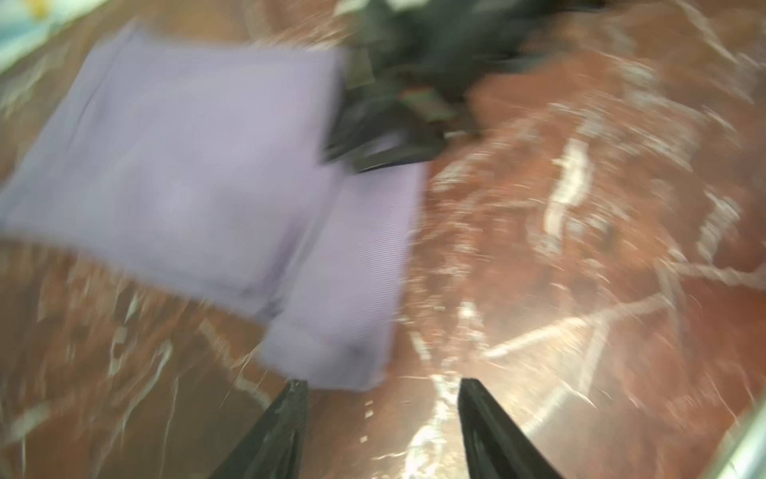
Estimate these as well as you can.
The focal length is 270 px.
The left/right displacement of the fabric seen at (174,175) relative to the tool tip is 19.1 cm to the left.
Moving straight along its axis, the tool tip reaches the level of the fabric seen at (174,175) after 18.2 cm.
In the wrist camera image, pointing straight at the fabric seen at (174,175) requires the gripper to move up.
